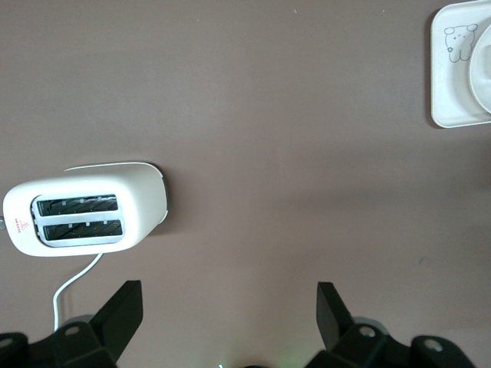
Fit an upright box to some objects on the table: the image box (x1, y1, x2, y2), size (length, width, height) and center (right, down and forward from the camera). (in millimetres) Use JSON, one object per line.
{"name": "white toaster", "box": [3, 162, 168, 257], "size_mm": [221, 135, 164], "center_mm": [-270, 36, 546]}

